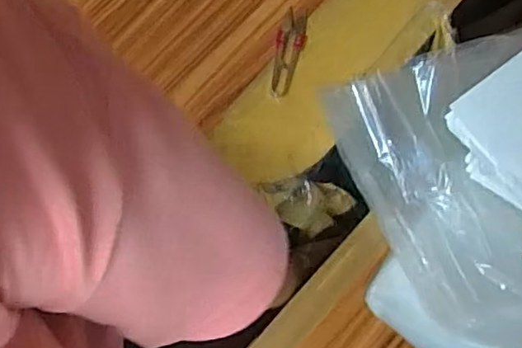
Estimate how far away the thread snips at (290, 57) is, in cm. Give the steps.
Endpoints: (303, 12), (275, 97)
Actual size ~ 9.0 cm
Apparent size = sqrt((303 - 275)**2 + (97 - 12)**2) = 89 px
Focal length ~ 580 px
Depth = focal length * actual size / apparent size = 580 * 9.0 / 89 = 58.7 cm
